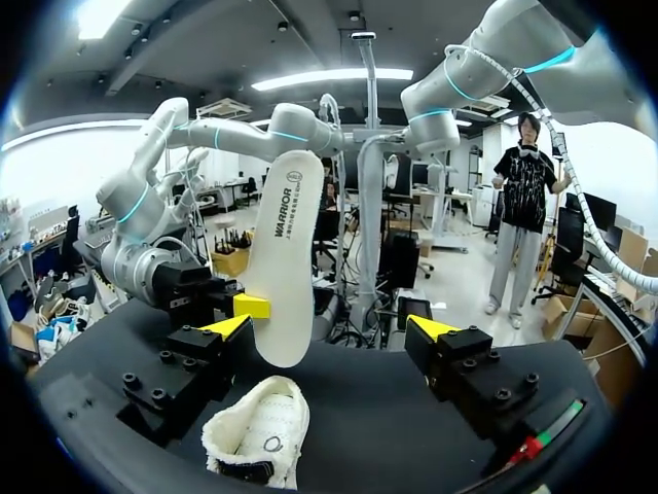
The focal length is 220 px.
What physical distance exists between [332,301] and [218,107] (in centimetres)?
483.2

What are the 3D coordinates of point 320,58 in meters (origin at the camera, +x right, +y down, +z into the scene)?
(-0.198, -3.372, 2.948)

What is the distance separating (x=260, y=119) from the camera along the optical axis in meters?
4.799

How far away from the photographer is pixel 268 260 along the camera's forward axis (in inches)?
8.92

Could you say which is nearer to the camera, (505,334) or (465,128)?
(505,334)

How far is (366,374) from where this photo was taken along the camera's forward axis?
0.979 ft

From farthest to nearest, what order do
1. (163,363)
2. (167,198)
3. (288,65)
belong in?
1. (288,65)
2. (167,198)
3. (163,363)

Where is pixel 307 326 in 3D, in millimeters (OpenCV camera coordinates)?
(-24, 90, 217)

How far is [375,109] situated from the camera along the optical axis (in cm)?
86.1

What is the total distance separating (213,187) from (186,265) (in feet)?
19.734

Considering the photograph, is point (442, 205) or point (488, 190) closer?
point (442, 205)

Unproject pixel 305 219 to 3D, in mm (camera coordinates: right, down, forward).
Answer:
(-25, -22, 218)

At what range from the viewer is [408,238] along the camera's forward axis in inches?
54.32

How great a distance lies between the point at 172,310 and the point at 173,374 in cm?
18.9

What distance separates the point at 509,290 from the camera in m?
1.711

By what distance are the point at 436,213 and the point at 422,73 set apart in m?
2.560

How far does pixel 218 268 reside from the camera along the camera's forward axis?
6.898ft

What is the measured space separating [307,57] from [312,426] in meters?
4.530

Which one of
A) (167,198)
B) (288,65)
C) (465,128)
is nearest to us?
(167,198)

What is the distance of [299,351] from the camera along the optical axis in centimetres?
21.8

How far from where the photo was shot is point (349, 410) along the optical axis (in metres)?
0.235

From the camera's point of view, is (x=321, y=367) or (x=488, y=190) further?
(x=488, y=190)

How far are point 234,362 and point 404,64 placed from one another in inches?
167.84
